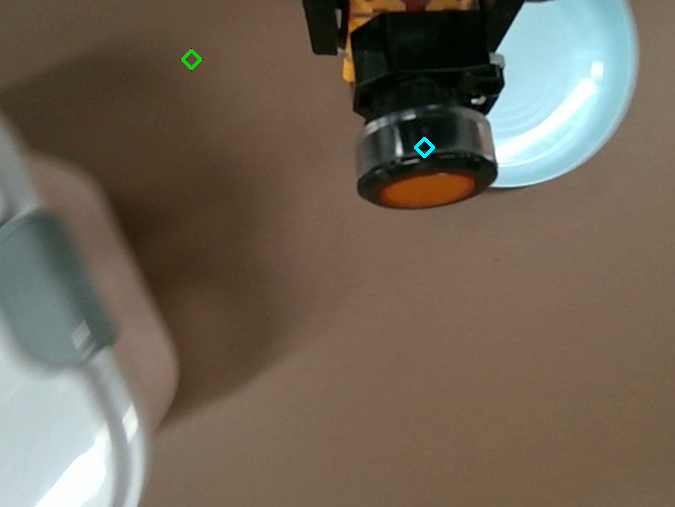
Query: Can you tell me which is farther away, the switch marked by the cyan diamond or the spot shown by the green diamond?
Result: The spot shown by the green diamond.
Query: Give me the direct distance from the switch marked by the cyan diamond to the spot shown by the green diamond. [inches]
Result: 11.9 inches.
